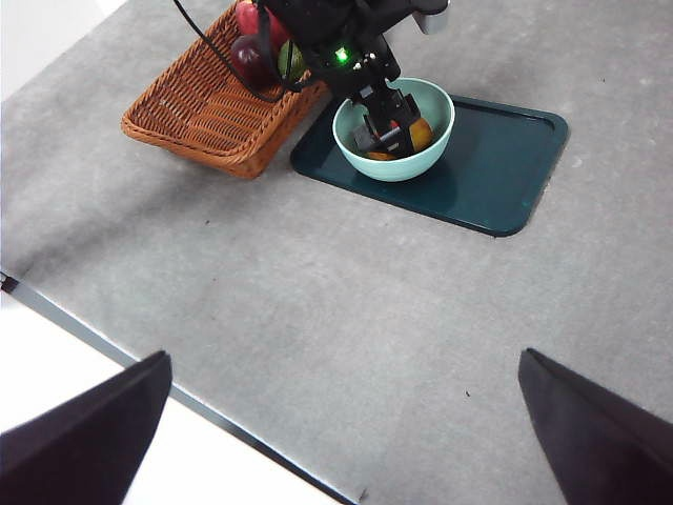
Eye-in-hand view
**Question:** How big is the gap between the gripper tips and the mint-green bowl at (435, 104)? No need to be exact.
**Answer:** 41 cm

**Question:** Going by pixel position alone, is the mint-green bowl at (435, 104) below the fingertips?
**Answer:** no

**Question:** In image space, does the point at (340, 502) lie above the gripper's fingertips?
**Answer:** no

